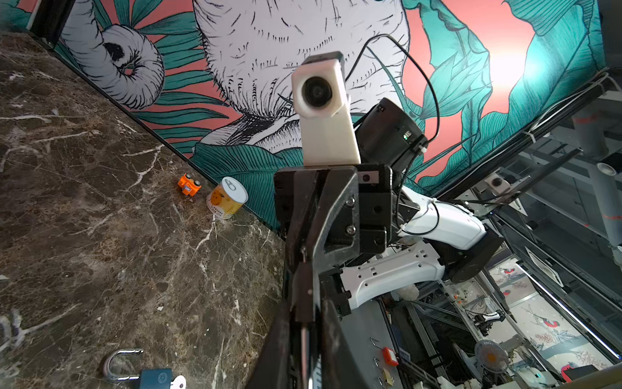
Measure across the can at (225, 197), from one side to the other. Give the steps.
Real span ~ 7.0 cm
Edge pixels: (215, 187), (238, 209)
Span in pixels = sqrt((238 - 215)**2 + (209 - 187)**2) = 32 px
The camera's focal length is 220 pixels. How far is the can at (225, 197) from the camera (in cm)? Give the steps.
Distance from the camera = focal length * real span / span in pixels = 220 * 7.0 / 32 = 48.1 cm
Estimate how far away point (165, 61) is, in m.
0.531
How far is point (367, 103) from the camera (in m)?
0.584
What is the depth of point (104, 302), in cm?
27.4
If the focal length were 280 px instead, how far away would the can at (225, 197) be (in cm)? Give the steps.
Distance from the camera = focal length * real span / span in pixels = 280 * 7.0 / 32 = 61.2 cm
